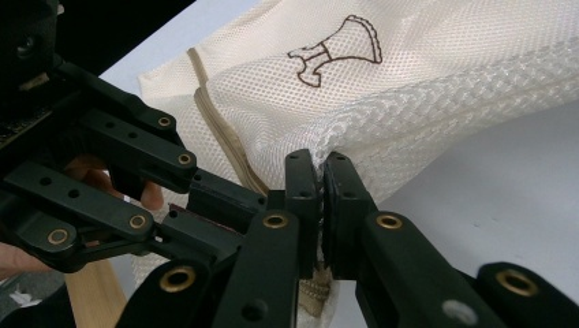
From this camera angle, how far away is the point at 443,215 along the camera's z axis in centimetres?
17.5

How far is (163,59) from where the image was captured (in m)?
0.39

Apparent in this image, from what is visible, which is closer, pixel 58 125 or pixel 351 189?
pixel 351 189

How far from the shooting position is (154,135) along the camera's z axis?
13.4cm

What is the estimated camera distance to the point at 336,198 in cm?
7.9

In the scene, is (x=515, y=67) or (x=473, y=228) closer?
(x=515, y=67)

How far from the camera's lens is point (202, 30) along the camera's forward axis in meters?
0.40

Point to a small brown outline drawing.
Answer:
(335, 51)

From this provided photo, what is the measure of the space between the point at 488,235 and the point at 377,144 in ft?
0.30

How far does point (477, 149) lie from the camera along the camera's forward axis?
0.19 m

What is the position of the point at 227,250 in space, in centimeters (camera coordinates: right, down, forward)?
(-2.1, 3.0, 10.3)

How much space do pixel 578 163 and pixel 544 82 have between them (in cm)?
8.2

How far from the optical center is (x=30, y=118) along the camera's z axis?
10.8 cm

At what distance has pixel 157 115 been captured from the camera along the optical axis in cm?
14.3

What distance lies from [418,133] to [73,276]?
0.30 metres

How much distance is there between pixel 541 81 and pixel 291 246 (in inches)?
4.91

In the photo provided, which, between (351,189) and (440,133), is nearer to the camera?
(351,189)

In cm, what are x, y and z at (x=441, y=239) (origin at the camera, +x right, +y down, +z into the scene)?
(8.7, 4.3, 16.9)
